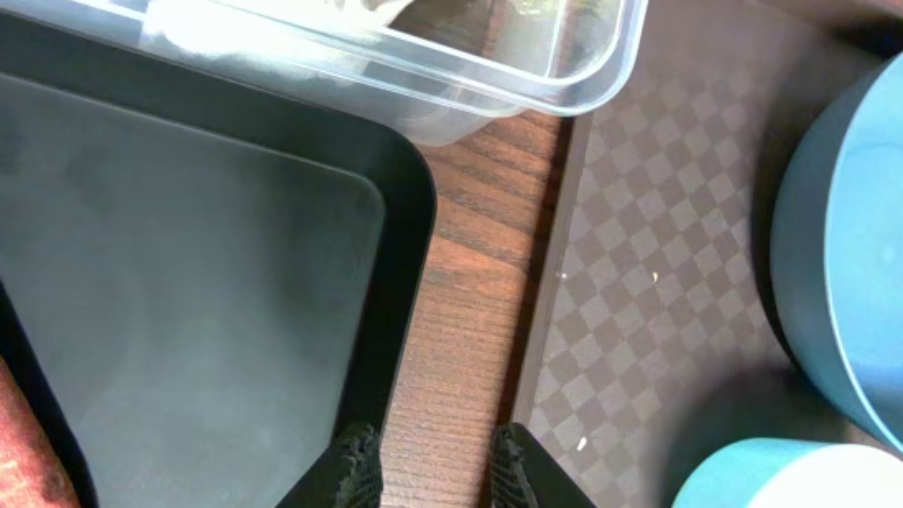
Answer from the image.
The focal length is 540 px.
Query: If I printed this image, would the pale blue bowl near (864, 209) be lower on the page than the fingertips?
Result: No.
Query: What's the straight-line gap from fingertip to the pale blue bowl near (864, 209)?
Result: 29.3 cm.
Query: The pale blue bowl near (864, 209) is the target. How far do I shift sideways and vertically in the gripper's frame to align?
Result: Right by 22.4 cm, then down by 2.4 cm.
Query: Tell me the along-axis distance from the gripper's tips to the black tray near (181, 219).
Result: 10.8 cm.
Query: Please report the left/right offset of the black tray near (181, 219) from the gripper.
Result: Left by 8.9 cm.
